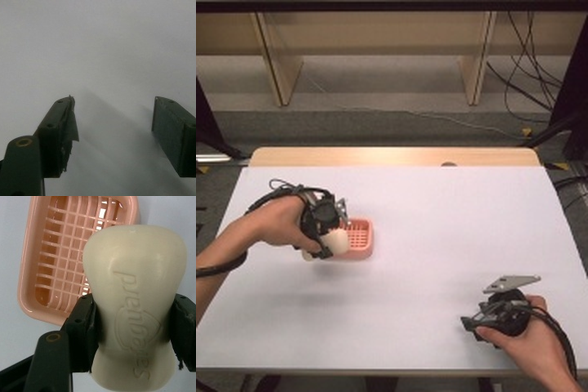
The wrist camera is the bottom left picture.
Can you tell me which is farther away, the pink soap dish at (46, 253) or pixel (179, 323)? The pink soap dish at (46, 253)
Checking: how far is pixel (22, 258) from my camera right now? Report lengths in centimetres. 15.3 cm
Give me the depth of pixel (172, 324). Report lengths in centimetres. 8.5 cm
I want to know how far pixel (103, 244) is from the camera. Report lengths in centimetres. 7.8 cm
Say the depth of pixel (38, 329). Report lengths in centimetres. 19.9 cm
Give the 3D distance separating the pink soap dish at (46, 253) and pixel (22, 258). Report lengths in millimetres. 21 mm
